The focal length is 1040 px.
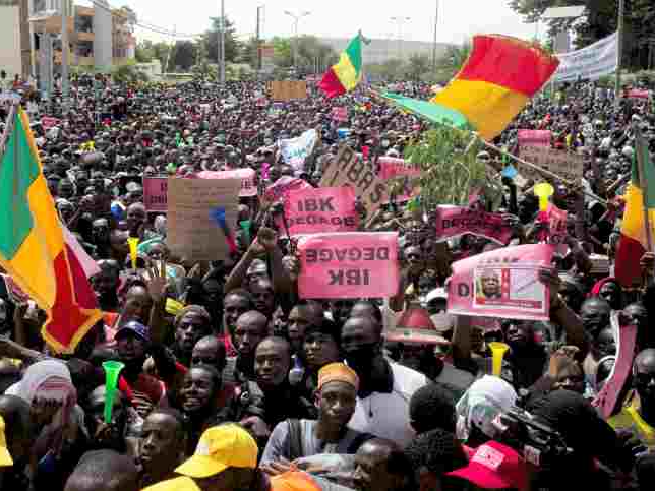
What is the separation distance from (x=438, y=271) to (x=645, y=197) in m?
1.62

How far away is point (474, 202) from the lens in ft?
31.9

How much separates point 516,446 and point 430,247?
388cm

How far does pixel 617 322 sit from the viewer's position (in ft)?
14.3

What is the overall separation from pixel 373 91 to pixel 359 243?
577 centimetres

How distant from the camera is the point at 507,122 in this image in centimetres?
1057

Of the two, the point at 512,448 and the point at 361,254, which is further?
the point at 361,254

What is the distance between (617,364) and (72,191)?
25.4 feet

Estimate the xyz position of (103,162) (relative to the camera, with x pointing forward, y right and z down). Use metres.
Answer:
(15.03, -3.22, -1.20)

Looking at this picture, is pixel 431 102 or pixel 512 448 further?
pixel 431 102

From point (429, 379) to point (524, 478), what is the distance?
1378mm

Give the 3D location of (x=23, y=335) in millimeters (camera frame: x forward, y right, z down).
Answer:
(5706, -1652, 493)

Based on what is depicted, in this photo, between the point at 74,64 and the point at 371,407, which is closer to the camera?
the point at 371,407

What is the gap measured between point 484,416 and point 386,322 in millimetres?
1899

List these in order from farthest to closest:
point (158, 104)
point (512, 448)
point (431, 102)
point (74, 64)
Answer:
point (74, 64) → point (158, 104) → point (431, 102) → point (512, 448)

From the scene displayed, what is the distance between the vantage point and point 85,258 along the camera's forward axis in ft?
20.5

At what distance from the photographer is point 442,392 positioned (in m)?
3.84

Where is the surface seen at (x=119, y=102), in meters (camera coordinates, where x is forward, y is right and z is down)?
(29.85, -5.94, -4.09)

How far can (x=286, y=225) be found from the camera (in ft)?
21.3

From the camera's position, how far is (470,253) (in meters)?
7.35

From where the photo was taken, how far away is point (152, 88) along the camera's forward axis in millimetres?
47006

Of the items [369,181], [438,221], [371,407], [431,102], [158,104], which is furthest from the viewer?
[158,104]

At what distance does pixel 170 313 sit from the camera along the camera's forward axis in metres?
6.02
